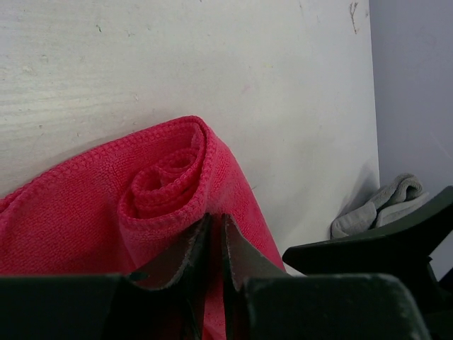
Is the gripper more to the left than the towel at (x=110, y=207) is?
[A] No
[B] Yes
A
